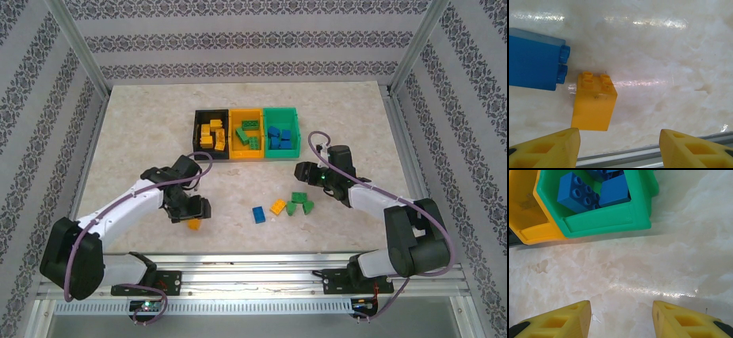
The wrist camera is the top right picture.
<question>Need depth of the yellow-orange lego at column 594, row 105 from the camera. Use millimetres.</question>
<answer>about 105 millimetres</answer>
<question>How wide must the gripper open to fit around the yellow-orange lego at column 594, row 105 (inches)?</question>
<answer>about 1.2 inches</answer>
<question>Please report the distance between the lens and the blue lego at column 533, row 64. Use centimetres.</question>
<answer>about 8.5 centimetres</answer>
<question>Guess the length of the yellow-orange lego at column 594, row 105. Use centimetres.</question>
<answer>about 4.9 centimetres</answer>
